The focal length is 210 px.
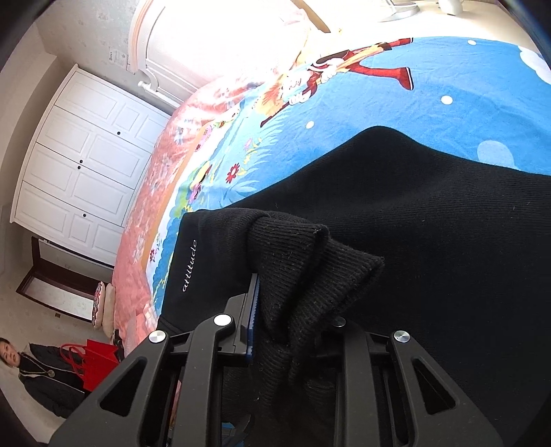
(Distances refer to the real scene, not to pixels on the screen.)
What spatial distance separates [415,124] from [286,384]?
21.3 cm

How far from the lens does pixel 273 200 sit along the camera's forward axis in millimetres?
186

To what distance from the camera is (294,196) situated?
0.170 metres

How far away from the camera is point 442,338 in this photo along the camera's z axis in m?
0.076

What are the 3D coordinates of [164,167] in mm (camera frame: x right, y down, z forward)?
(-618, -334, 1014)

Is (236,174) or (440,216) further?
(236,174)

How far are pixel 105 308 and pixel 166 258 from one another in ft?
3.970

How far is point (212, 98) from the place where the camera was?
0.780 metres

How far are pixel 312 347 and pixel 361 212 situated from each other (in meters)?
0.084

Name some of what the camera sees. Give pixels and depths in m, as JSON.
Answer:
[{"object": "bedsheet", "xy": [378, 113], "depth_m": 0.171}, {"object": "ribbed cuff", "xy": [307, 270], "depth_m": 0.087}]

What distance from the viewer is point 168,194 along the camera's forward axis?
2.141 ft

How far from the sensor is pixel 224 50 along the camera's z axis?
2.234ft

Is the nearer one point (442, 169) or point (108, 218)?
point (442, 169)

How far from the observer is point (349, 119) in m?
0.197

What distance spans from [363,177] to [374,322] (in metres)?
0.093

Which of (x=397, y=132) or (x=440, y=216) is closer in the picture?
(x=440, y=216)

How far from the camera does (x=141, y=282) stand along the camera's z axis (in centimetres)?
64.4

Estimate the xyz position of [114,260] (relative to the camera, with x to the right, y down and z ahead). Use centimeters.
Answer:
(-166.9, 33.8, 168.9)
